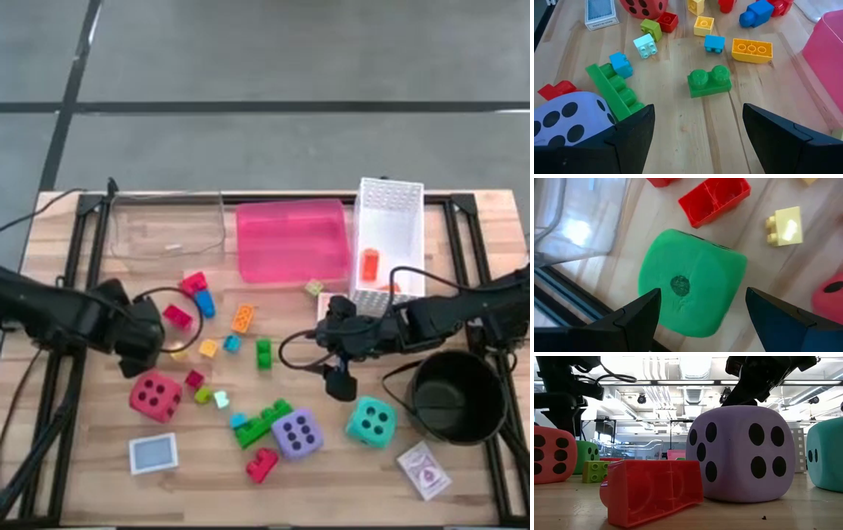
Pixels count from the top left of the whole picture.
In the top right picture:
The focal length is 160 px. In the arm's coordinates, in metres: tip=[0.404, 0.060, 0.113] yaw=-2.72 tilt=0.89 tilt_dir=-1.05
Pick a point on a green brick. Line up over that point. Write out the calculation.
Green brick: pixel (710, 80)
Spot straight below the gripper: (706, 144)
Error right in the picture ≈ 0.010 m
Error up in the picture ≈ 0.085 m
Picture right, in the arm's axes = (cos(yaw), sin(yaw)) = (cos(-2.72), sin(-2.72)) = (-0.912, -0.409)
Picture up, in the arm's axes = (-sin(yaw), cos(yaw)) = (0.409, -0.912)
Move = error right × picture right + error up × picture up = 0.010 × (-0.912, -0.409) + 0.085 × (0.409, -0.912) = (0.026, -0.082) m
Goal = tip + move = (0.404, 0.060) + (0.026, -0.082) = (0.430, -0.022) m
Length of the move = √(0.026² + (-0.082)²) = 0.086 m
Lined up already (within 0.02 m)? 0.086 ≥ 0.02, so no
